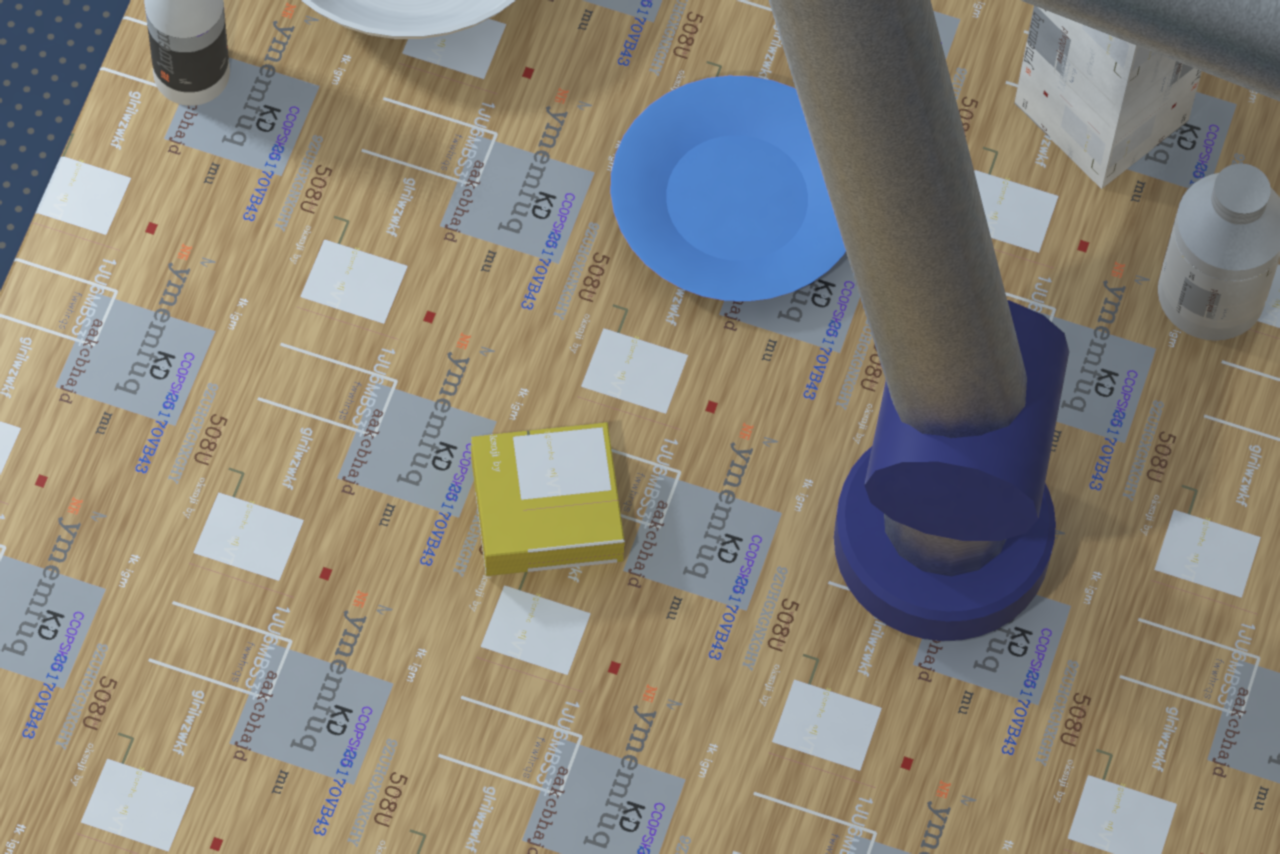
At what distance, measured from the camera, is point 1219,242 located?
2.626 metres

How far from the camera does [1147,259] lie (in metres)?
2.729

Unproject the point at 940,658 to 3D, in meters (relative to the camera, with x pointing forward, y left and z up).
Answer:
(2.622, -0.160, -0.123)

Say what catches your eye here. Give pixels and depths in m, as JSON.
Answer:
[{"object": "bottle", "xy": [1222, 254], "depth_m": 2.628}, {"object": "box", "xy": [547, 499], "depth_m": 2.625}]

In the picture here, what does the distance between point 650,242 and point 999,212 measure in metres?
0.198

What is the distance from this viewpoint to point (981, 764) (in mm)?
2596

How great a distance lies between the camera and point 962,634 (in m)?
2.615

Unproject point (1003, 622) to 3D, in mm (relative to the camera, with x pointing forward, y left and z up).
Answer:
(2622, -194, -104)

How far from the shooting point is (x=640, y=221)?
271.5 centimetres

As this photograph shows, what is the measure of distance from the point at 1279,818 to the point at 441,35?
2.072 ft

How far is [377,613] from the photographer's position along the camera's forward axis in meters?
2.623

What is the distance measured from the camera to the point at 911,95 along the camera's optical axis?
2183mm

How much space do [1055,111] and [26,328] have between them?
0.581m

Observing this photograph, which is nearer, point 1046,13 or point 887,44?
point 887,44

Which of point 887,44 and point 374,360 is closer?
point 887,44

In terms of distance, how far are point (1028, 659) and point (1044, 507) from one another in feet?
0.268

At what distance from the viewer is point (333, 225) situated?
2.723 metres
